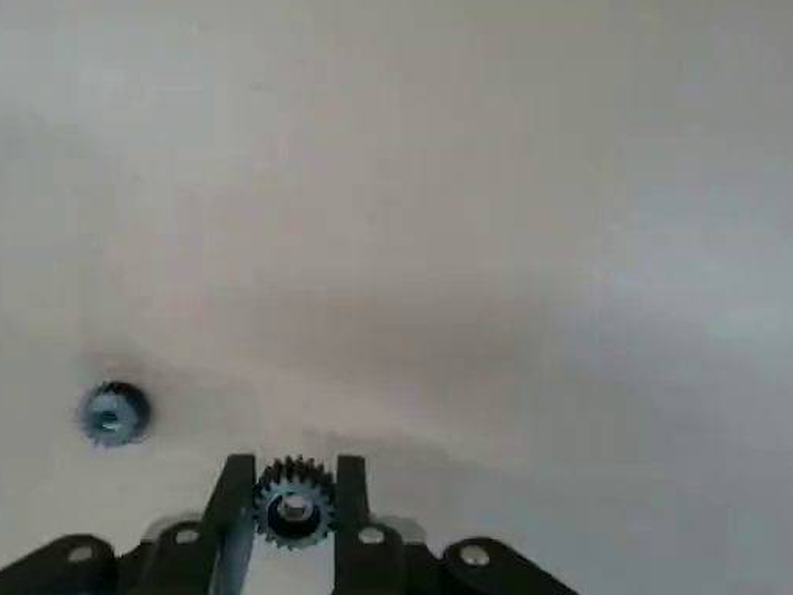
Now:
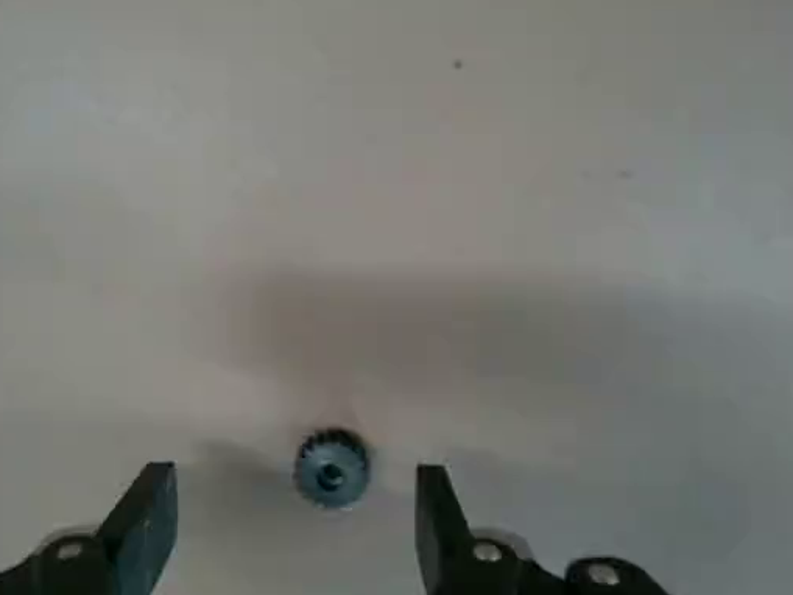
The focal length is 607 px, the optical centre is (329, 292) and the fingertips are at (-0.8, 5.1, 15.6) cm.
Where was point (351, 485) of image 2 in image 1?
[126, 429]
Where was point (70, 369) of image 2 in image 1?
out of view
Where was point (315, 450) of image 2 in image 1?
[100, 399]
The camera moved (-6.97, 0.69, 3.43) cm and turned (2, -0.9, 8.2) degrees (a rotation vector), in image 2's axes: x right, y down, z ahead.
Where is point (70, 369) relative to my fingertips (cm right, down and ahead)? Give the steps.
Match in image 1: out of view, so can't triangulate
Depth by eye ≈ 17.9 cm
Right of the camera = (x − centre x) × depth ÷ focal length = (70 − 329) × 17.9 ÷ 607 = -7.6 cm
Down from the camera = (y − centre y) × depth ÷ focal length = (369 − 292) × 17.9 ÷ 607 = 2.3 cm
Offset = (right, down, depth) − fingertips = (-7.6, 2.3, 17.9) − (-0.8, 5.1, 15.6) = (-6.8, -2.8, 2.3) cm
Between the fingers? no
